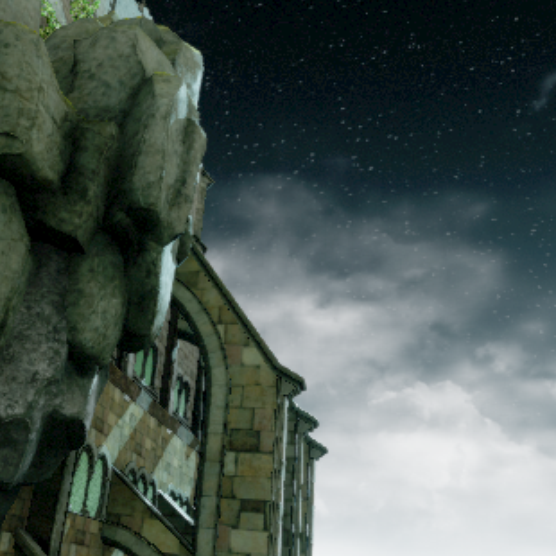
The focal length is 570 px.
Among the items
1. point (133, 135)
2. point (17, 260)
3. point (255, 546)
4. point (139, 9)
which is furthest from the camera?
point (139, 9)

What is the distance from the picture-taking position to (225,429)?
16226mm

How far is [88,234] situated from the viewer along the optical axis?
11.2 m

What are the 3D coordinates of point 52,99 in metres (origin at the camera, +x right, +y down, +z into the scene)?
(-4.17, -3.24, 10.52)

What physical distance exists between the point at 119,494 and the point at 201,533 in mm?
2828

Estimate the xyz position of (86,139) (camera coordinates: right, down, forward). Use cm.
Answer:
(-378, -268, 1120)

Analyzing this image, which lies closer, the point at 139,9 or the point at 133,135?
the point at 133,135

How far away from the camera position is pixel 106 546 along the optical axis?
50.9ft

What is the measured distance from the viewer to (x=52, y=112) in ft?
34.4

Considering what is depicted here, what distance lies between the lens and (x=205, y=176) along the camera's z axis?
1266 inches

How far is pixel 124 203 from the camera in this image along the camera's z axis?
1142cm

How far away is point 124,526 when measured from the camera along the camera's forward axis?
1526 cm

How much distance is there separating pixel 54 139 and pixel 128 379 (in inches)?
364

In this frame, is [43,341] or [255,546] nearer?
[43,341]

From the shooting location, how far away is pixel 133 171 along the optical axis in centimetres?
1155

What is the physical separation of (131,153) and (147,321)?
3481 mm

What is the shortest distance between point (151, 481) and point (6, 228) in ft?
40.3

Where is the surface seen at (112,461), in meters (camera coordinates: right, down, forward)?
(-5.00, 5.56, 16.23)

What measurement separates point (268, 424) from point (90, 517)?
18.4ft

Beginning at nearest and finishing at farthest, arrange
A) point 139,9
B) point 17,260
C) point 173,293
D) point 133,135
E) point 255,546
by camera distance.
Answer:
point 17,260 → point 133,135 → point 255,546 → point 173,293 → point 139,9

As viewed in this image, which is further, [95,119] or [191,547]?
[191,547]

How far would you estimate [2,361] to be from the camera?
9618 mm

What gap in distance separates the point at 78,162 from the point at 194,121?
331 centimetres
